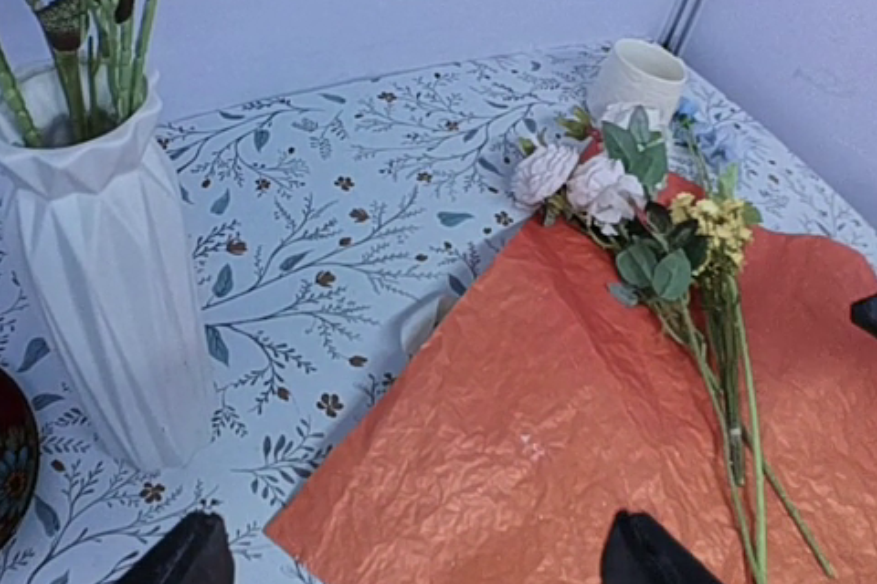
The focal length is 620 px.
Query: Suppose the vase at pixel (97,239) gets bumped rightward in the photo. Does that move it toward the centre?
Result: yes
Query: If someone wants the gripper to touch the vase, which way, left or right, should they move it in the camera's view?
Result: left
